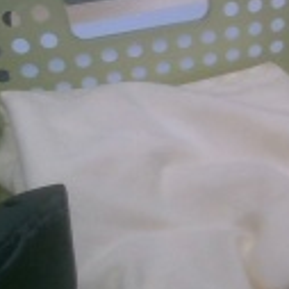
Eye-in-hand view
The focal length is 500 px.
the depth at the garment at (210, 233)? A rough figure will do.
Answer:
0.18 m, roughly.
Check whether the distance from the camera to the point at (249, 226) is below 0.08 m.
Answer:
no
